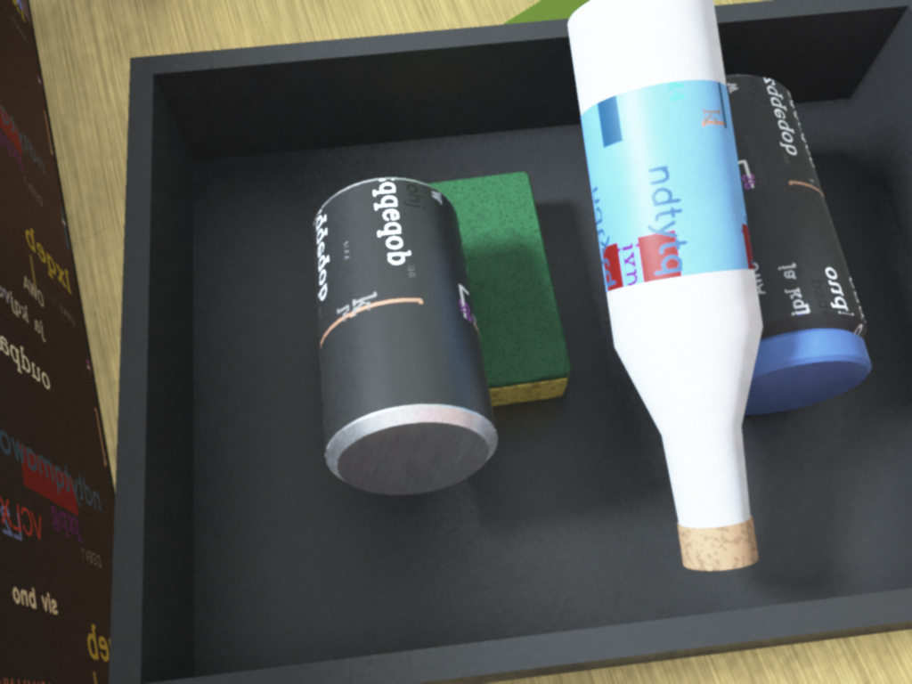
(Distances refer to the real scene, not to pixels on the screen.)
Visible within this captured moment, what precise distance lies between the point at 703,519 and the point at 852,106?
0.291 metres

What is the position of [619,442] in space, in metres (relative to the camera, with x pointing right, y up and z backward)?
(0.079, -0.049, -0.432)

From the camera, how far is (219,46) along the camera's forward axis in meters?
0.532

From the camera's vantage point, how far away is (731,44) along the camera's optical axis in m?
0.460

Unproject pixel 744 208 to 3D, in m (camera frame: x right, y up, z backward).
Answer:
(0.115, 0.053, -0.357)

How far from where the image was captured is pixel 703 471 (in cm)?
35.3

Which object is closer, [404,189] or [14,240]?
[404,189]

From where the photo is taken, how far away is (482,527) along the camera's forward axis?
415 millimetres

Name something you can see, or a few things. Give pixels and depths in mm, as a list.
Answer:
- can [398, 341]: 330 mm

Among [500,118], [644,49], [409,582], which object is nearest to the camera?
[644,49]

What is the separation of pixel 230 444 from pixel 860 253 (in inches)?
13.46

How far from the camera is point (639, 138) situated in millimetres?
345

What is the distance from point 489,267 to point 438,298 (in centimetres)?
9.2

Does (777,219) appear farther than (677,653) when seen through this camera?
Yes

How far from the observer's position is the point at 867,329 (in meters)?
0.457

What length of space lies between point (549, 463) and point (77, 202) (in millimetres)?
293

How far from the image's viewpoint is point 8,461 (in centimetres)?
56.5

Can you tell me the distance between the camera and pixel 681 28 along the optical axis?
1.130ft
